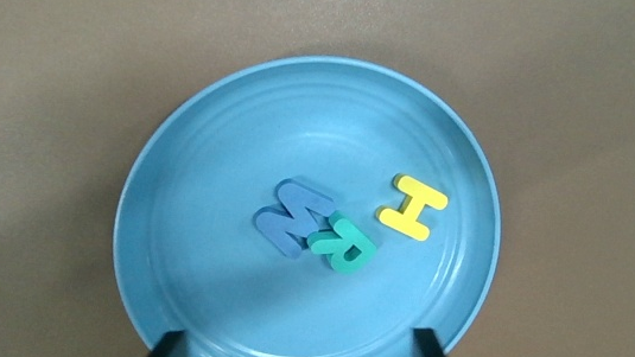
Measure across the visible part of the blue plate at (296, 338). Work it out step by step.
Physical size ≈ 19.5 cm
Edges: (114, 236), (499, 236)
Apparent size = 499 - 114 = 385 px
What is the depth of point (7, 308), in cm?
24.4
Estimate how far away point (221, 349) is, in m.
0.26
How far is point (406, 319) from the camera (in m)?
0.27
